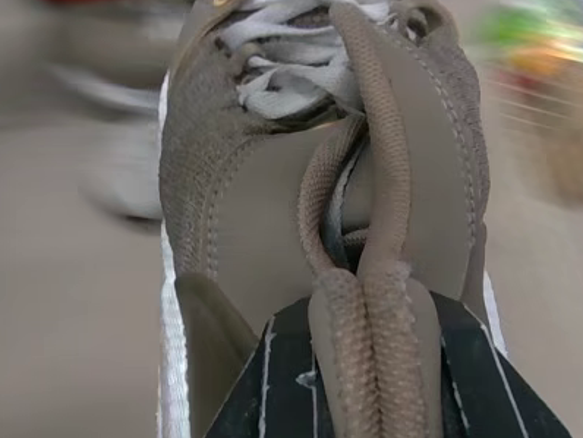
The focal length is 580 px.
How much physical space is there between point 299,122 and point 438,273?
4.5cm

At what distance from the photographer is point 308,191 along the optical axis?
0.331ft

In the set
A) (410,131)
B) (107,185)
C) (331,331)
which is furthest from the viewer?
(107,185)

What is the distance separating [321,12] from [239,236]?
6.2cm

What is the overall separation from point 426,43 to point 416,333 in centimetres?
7.6

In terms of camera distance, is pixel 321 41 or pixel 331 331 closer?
pixel 331 331

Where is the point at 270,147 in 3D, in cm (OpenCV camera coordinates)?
(-0.4, -1.4, 11.1)

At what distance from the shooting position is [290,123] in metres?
0.12

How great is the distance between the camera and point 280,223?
0.10 metres

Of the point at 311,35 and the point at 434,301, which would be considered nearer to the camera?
the point at 434,301

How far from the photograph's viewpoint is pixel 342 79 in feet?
0.38

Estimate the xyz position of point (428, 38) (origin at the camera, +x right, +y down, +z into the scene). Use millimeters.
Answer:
(29, -39, 124)

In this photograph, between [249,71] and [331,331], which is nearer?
[331,331]

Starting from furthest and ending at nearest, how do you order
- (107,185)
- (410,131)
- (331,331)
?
(107,185) → (410,131) → (331,331)

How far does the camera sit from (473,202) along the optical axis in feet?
0.33

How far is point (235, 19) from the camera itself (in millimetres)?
141

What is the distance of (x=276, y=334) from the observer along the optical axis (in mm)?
72

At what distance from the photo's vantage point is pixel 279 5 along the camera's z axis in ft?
0.45

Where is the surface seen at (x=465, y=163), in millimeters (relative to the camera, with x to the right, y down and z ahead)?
(31, -10, 102)

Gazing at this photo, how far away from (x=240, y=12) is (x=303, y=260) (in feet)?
0.24

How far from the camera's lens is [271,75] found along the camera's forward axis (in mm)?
126
